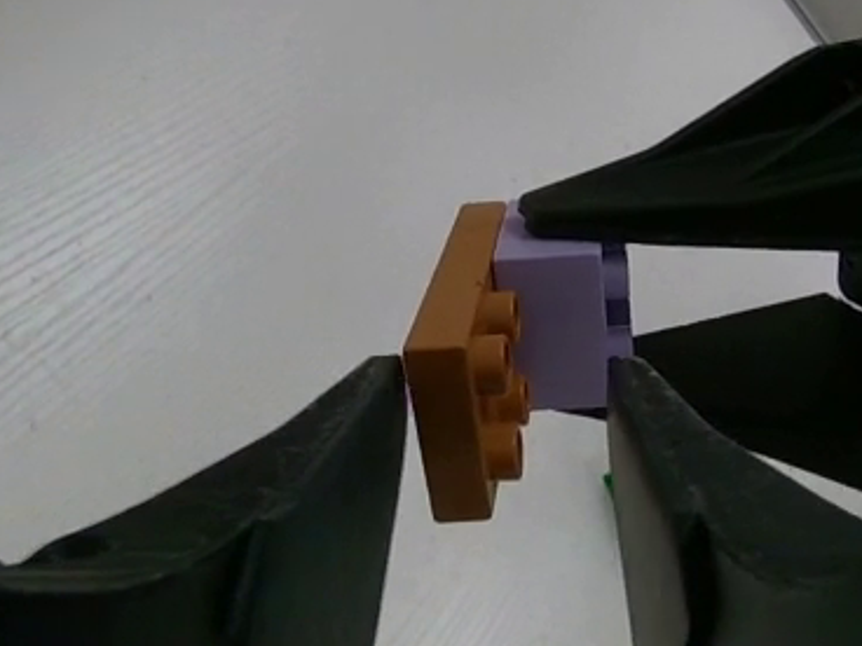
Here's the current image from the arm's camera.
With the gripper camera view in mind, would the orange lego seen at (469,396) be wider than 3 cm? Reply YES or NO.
NO
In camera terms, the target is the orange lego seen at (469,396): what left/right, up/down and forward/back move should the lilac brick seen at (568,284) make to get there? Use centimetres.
left by 1.6, down by 1.6 and back by 2.6
